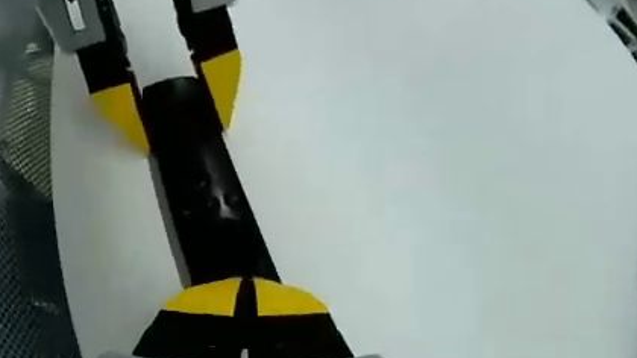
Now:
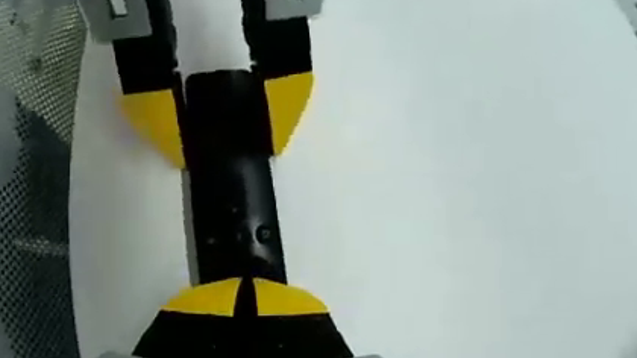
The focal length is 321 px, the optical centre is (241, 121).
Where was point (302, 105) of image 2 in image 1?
[236, 77]
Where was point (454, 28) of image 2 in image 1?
[373, 8]
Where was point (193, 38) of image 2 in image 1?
[143, 60]
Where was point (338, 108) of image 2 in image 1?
[278, 88]
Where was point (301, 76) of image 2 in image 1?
[230, 54]
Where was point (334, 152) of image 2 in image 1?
[281, 123]
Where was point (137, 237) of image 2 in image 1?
[118, 228]
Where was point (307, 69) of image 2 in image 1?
[233, 47]
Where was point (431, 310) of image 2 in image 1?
[418, 243]
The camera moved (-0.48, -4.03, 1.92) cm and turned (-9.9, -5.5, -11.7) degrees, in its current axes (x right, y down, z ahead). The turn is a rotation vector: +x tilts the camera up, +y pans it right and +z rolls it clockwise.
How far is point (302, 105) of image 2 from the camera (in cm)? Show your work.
Match in image 1: (236, 77)
Lens distortion: small
Without the rotation = (236, 77) rotated by (9.9, 5.5, 11.7) degrees = (282, 22)
Shift in y = 22 - 105 = -83 px
Pixels from centre = 22 - 121 = -99 px
Depth = (focal length · move down - pixels from centre · move ahead) / shift = (321 · (-4.03) - (-99) · 1.92) / (-83) = (-1293.63 - (-190.08)) / (-83) = -1103.55 / (-83) = 13.3 cm
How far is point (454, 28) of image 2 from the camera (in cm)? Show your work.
Match in image 1: (373, 8)
Lens distortion: too large to triangulate
Estimated depth ≈ 20.7 cm
